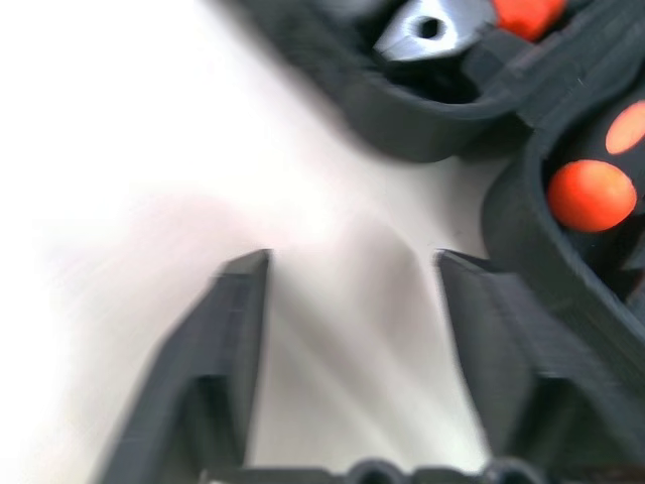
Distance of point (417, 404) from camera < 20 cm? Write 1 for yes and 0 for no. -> 1
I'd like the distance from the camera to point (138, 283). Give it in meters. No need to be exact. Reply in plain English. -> Point (138, 283) has a depth from the camera of 0.10 m.
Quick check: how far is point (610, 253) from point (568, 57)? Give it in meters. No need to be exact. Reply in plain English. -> From point (610, 253) to point (568, 57) it is 0.06 m.
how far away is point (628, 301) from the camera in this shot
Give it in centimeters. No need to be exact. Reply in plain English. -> The camera is separated from point (628, 301) by 10 cm.
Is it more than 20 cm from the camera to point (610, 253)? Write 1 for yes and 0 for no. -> 0
